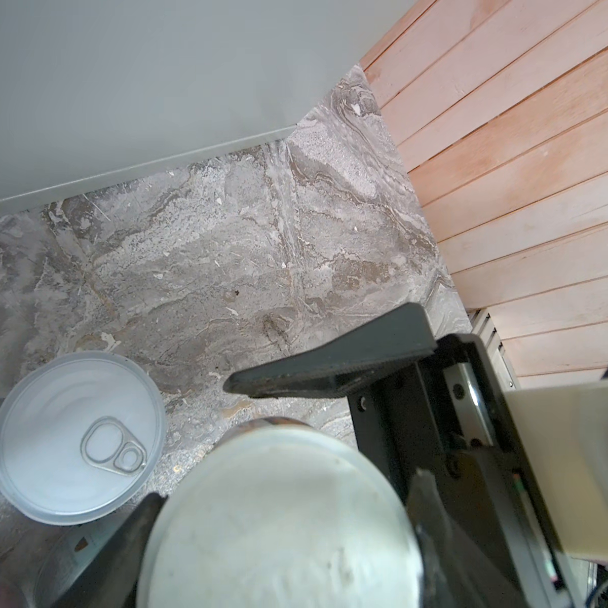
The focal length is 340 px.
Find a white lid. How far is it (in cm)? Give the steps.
Position in the image: (78, 427)
Endpoints: (21, 381), (134, 493)
Size in pixels = √((134 - 21)² + (493 - 381)²) = 159 px
Physical size ≈ 7.4 cm
Depth = focal length × physical size / size in pixels = 340 × 7.4 / 159 = 15.8 cm
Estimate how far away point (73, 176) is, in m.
0.219
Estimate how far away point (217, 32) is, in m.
0.165
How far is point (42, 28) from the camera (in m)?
0.114
